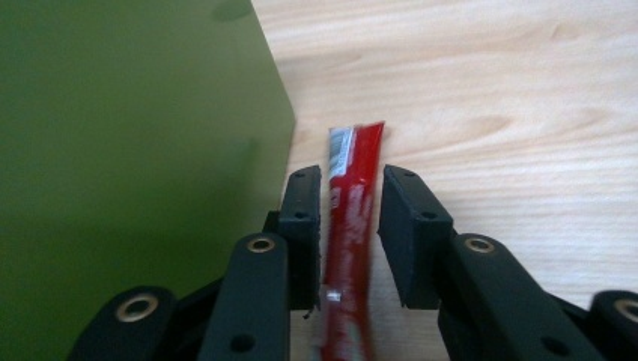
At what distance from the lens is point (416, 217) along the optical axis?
7.3 centimetres

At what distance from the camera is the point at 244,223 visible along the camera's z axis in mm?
96

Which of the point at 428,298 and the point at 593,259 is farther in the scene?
the point at 593,259

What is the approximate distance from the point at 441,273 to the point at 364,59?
152 mm

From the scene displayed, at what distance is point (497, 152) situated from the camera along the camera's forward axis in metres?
0.135

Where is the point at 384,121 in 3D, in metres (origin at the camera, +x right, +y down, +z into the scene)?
(0.033, -0.030, 0.160)

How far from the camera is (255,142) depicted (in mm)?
121

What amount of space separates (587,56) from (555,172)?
0.244 feet

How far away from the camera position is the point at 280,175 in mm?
140

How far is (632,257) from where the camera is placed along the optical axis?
0.332ft

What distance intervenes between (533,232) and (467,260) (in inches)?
2.69

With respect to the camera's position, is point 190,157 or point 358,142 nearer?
point 190,157

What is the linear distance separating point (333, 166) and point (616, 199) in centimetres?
10.0

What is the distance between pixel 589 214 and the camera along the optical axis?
0.367ft

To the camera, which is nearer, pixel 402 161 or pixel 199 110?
pixel 199 110

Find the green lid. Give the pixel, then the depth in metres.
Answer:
(127, 151), 0.063 metres

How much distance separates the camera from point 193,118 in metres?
0.084

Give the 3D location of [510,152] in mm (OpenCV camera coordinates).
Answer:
(79, -12, 133)
